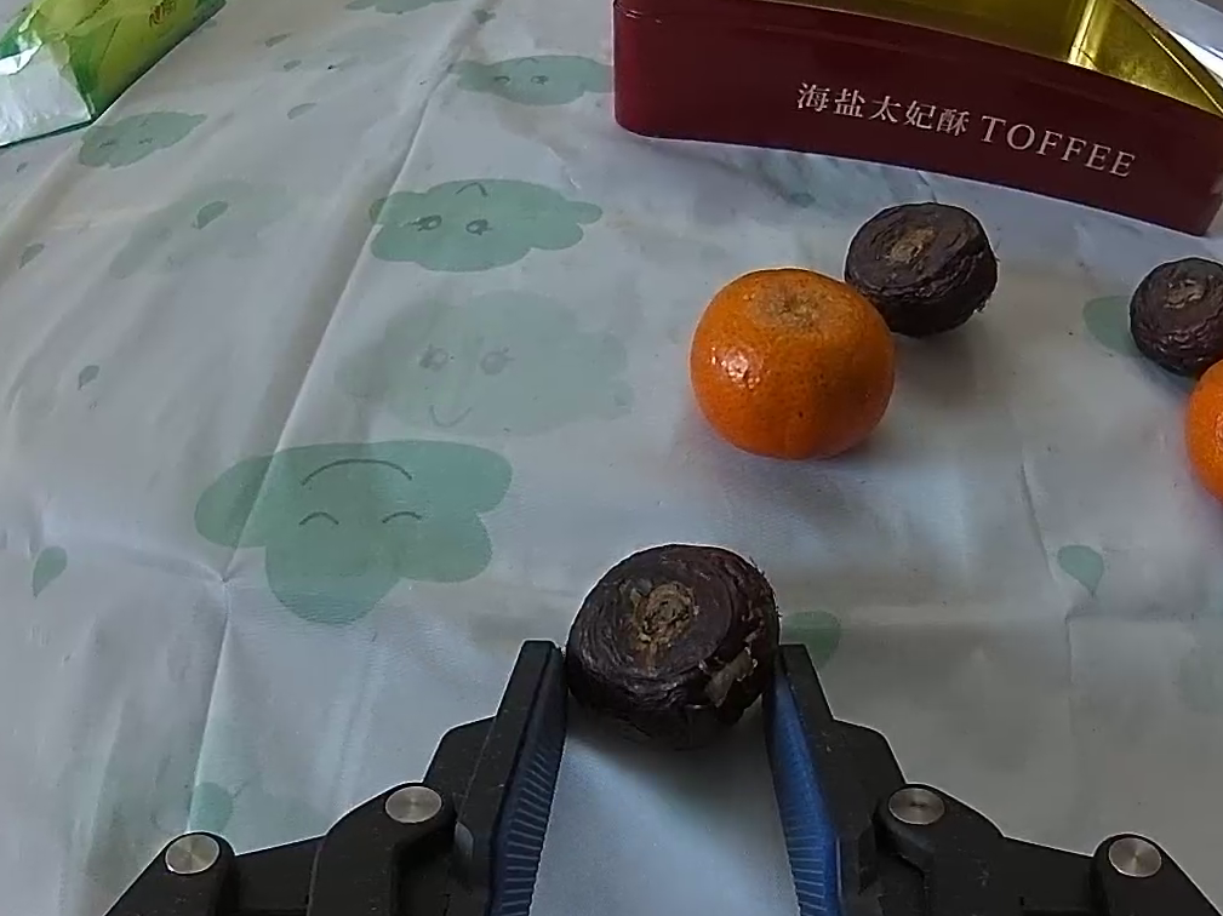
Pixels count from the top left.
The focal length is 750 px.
Operator: What does the dark wrinkled fruit measure across? Report lengths in centimeters. Leave out the unit.
Robot: 3.3
Operator: how far away is the green tissue pack from the camera in this shot
Report lengths in centimeters. Leave out the unit.
Robot: 23.6
Operator: Please report the distance between the lens and the dark wrinkled fruit. Report lengths in centimeters. Leave out the unit.
Robot: 11.1
